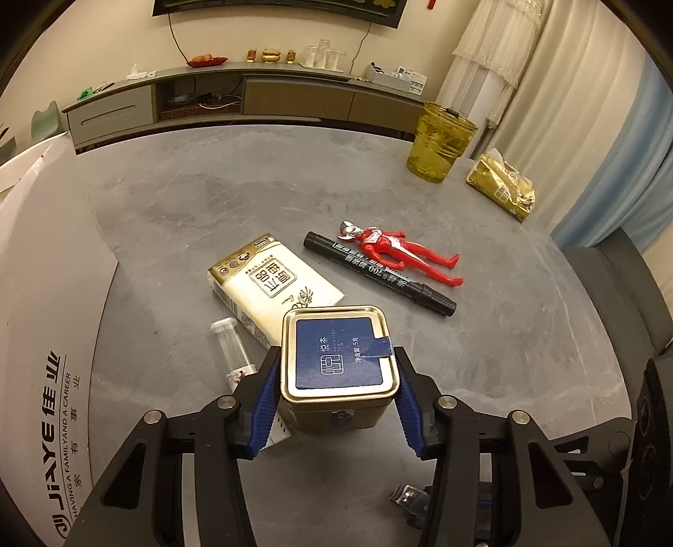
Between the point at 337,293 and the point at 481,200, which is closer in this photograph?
the point at 337,293

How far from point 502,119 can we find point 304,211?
6.047ft

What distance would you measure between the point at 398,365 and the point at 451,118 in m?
0.344

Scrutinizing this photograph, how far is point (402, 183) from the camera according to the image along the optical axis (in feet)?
1.062

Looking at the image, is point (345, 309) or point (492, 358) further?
point (492, 358)

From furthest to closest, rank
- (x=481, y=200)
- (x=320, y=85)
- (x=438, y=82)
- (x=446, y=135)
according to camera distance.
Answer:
(x=438, y=82) > (x=320, y=85) > (x=481, y=200) > (x=446, y=135)

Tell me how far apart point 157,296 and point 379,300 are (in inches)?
6.62

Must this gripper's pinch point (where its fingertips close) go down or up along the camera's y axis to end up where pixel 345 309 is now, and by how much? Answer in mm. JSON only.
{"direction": "up", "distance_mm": 24}

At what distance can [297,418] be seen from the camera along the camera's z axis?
10.2 centimetres

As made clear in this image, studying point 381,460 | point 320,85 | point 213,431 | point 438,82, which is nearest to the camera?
point 213,431

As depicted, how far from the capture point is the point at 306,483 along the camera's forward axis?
0.112 m

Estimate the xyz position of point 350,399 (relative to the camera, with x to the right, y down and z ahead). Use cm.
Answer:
(0.5, 4.1, 8.8)

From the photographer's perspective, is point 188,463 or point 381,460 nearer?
point 188,463

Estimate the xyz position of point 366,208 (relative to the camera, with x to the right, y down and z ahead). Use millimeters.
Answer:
(32, -81, 266)

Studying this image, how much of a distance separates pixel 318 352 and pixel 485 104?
1.854 metres

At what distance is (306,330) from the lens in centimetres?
10.5

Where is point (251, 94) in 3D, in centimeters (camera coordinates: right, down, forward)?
(-41.9, -94.4, 97.6)

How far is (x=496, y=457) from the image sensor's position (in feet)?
0.196

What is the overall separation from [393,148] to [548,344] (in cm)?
38.9

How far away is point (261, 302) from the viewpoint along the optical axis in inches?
5.71

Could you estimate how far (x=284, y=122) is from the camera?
46.49 inches

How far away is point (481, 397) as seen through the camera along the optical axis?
0.540 ft

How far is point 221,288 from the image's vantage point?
150mm

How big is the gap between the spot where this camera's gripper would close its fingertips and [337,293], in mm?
43

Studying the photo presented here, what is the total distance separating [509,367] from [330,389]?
189mm

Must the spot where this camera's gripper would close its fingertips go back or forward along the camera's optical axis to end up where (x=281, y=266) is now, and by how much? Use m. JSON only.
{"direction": "forward", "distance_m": 0.032}

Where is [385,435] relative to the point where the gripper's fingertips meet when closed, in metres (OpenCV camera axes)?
(0.030, 0.057, 0.007)
